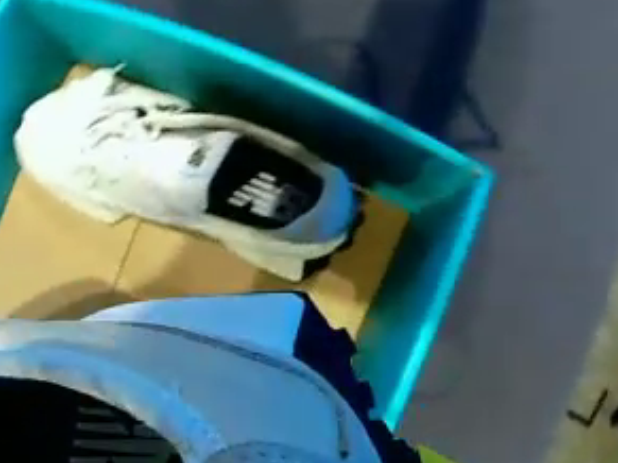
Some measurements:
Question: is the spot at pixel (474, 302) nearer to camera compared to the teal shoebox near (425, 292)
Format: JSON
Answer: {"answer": false}

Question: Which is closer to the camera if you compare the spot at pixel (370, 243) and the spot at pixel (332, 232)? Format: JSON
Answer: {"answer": "spot at pixel (332, 232)"}

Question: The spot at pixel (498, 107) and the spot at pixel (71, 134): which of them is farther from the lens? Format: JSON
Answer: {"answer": "spot at pixel (498, 107)"}

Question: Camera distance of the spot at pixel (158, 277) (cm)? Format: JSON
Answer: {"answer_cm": 36.4}

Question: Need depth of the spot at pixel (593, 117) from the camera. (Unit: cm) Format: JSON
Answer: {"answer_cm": 41.2}

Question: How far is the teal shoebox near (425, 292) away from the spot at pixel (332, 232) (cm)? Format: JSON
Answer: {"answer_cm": 6.6}

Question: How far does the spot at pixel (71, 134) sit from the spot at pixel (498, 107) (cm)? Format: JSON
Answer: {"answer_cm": 37.8}

